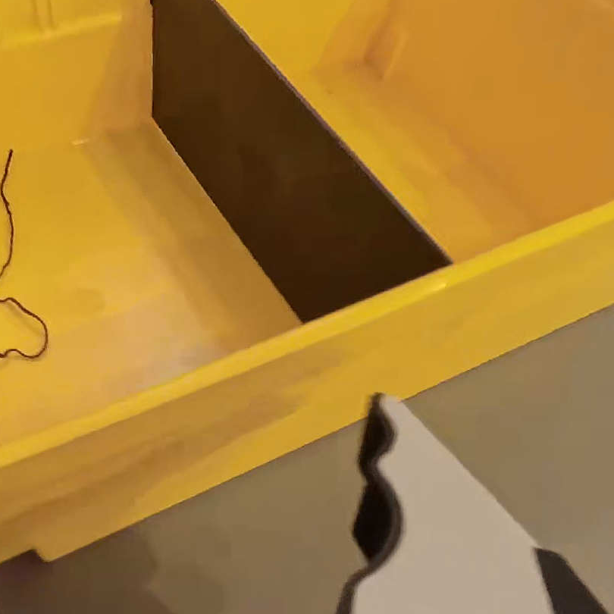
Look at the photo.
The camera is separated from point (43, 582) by 16.9 cm.
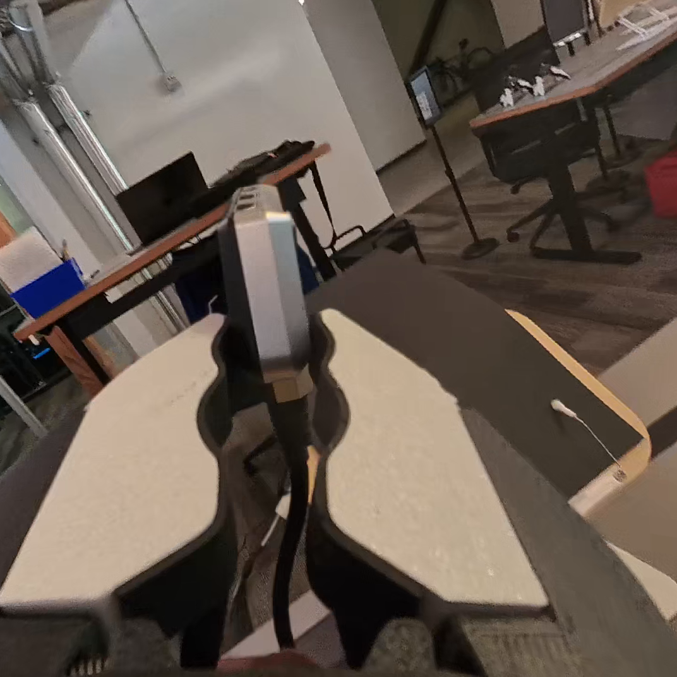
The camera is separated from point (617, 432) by 58.2 cm.
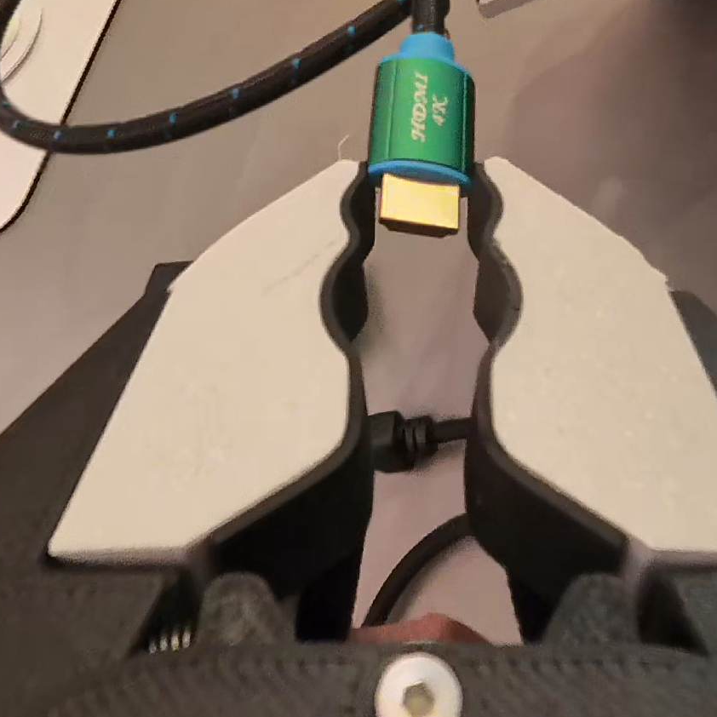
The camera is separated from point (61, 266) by 34.2 cm.
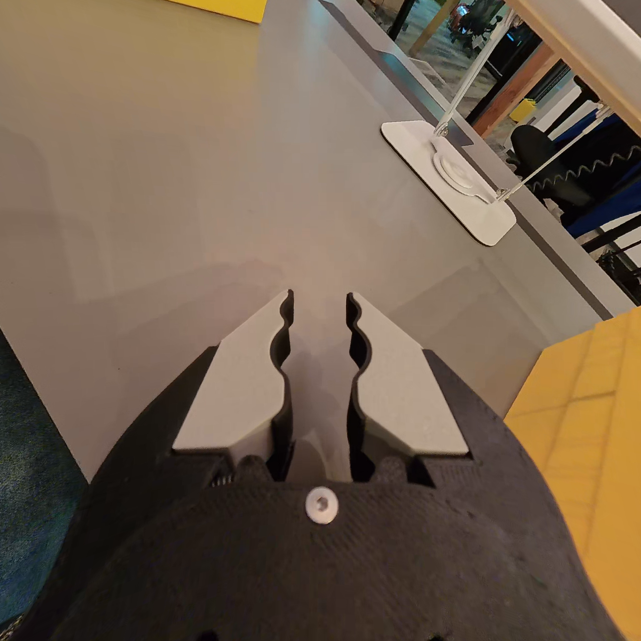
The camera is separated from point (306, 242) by 21.9 cm.
